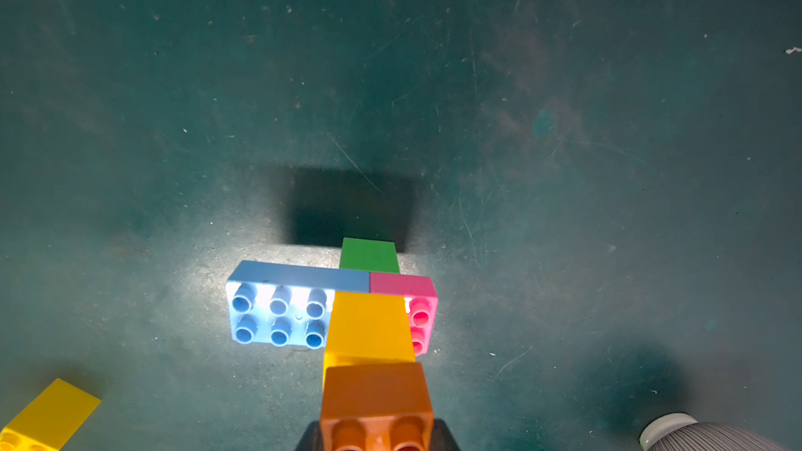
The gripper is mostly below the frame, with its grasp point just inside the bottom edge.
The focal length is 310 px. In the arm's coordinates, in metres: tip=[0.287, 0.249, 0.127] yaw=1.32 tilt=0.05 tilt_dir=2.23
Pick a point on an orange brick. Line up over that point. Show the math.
Orange brick: at (378, 417)
Going straight down, the gripper lands at: (368, 441)
Error right in the image ≈ 0.002 m
Error up in the image ≈ 0.015 m
Image right, in the arm's axes = (cos(yaw), sin(yaw)) = (cos(1.32), sin(1.32)) = (0.248, 0.969)
Image up, in the arm's axes = (-sin(yaw), cos(yaw)) = (-0.969, 0.248)
Move = error right × image right + error up × image up = 0.002 × (0.248, 0.969) + 0.015 × (-0.969, 0.248) = (-0.014, 0.006) m
New position = tip + move = (0.287, 0.249) + (-0.014, 0.006) = (0.273, 0.255) m
Distance to move = √((-0.014)² + 0.006²) = 0.015 m
Lined up already (within 0.02 m)? 0.015 < 0.02, so yes
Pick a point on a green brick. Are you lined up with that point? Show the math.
Green brick: at (366, 255)
Going straight down, the gripper lands at: (368, 441)
Error right in the image ≈ 0.001 m
Error up in the image ≈ 0.020 m
Image right, in the arm's axes = (cos(yaw), sin(yaw)) = (cos(1.32), sin(1.32)) = (0.248, 0.969)
Image up, in the arm's axes = (-sin(yaw), cos(yaw)) = (-0.969, 0.248)
Move = error right × image right + error up × image up = 0.001 × (0.248, 0.969) + 0.020 × (-0.969, 0.248) = (-0.019, 0.006) m
New position = tip + move = (0.287, 0.249) + (-0.019, 0.006) = (0.268, 0.255) m
Distance to move = √((-0.019)² + 0.006²) = 0.01992 m
Lined up (within 0.02 m)? 0.01992 < 0.02, so yes
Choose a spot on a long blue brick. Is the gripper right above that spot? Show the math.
Long blue brick: at (280, 297)
Going straight down, the gripper lands at: (368, 441)
Error right in the image ≈ -0.038 m
Error up in the image ≈ 0.016 m
Image right, in the arm's axes = (cos(yaw), sin(yaw)) = (cos(1.32), sin(1.32)) = (0.248, 0.969)
Image up, in the arm's axes = (-sin(yaw), cos(yaw)) = (-0.969, 0.248)
Move = error right × image right + error up × image up = -0.038 × (0.248, 0.969) + 0.016 × (-0.969, 0.248) = (-0.025, -0.033) m
New position = tip + move = (0.287, 0.249) + (-0.025, -0.033) = (0.262, 0.216) m
Distance to move = √((-0.025)² + (-0.033)²) = 0.041 m
Lined up (within 0.02 m)? 0.041 ≥ 0.02, so no
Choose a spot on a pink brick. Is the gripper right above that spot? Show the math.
Pink brick: at (414, 287)
Going straight down, the gripper lands at: (368, 441)
Error right in the image ≈ 0.022 m
Error up in the image ≈ 0.018 m
Image right, in the arm's axes = (cos(yaw), sin(yaw)) = (cos(1.32), sin(1.32)) = (0.248, 0.969)
Image up, in the arm's axes = (-sin(yaw), cos(yaw)) = (-0.969, 0.248)
Move = error right × image right + error up × image up = 0.022 × (0.248, 0.969) + 0.018 × (-0.969, 0.248) = (-0.012, 0.026) m
New position = tip + move = (0.287, 0.249) + (-0.012, 0.026) = (0.275, 0.275) m
Distance to move = √((-0.012)² + 0.026²) = 0.029 m
Lined up (within 0.02 m)? 0.029 ≥ 0.02, so no
